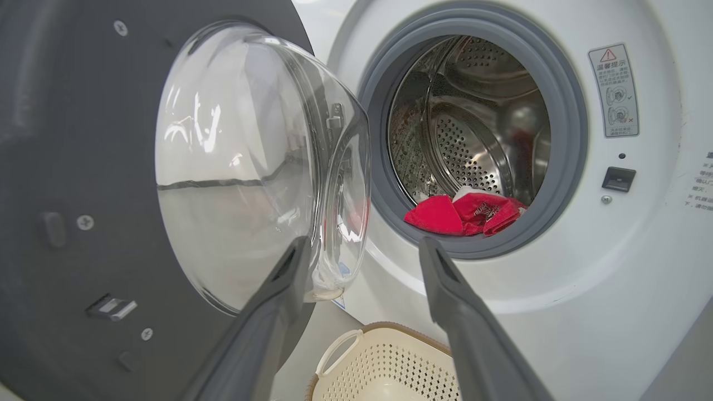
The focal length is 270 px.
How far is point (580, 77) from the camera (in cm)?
24.6
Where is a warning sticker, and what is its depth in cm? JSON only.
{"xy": [607, 57], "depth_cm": 22.7}
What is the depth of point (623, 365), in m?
0.28
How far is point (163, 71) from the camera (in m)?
0.17
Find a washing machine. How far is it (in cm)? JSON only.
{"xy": [454, 78], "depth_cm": 67.4}
